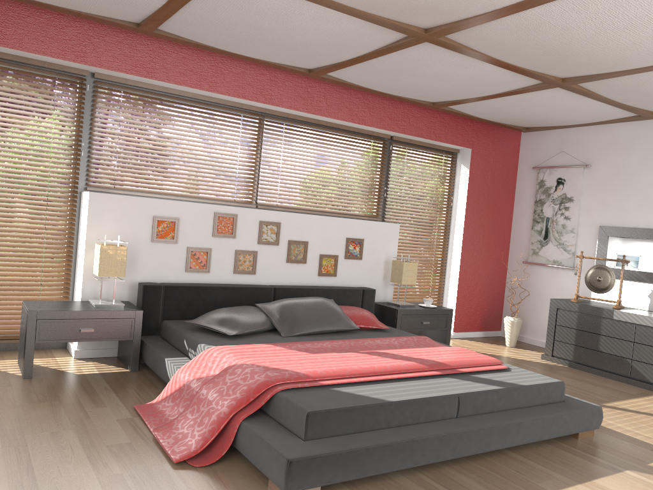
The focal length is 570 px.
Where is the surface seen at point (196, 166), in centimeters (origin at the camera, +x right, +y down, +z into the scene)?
(-109, -66, 474)

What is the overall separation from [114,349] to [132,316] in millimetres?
539

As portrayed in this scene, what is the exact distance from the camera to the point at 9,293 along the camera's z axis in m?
4.06

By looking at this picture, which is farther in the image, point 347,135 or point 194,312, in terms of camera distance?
point 347,135

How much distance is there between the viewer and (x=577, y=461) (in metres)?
2.99

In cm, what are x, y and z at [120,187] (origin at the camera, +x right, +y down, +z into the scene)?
(-161, -45, 442)

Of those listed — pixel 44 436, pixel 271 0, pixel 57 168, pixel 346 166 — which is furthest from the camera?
pixel 346 166

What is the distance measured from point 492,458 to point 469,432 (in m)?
0.28

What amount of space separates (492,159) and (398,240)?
150cm

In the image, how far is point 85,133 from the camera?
14.0ft

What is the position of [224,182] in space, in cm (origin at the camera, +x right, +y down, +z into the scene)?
(-88, -54, 488)

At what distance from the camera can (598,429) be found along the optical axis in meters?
3.55

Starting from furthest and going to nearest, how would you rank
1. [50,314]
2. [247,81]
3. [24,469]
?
[247,81] → [50,314] → [24,469]

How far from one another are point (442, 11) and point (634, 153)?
3.39 meters

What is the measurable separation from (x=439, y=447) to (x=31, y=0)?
3.59 m

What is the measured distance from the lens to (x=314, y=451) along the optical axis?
2.33 m

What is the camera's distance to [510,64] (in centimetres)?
397

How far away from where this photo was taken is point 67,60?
13.1 ft

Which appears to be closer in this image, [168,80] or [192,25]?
[192,25]

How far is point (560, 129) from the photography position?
6.21 metres

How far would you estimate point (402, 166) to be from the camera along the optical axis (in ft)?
19.7

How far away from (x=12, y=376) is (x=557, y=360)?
460cm

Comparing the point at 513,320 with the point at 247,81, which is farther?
the point at 513,320
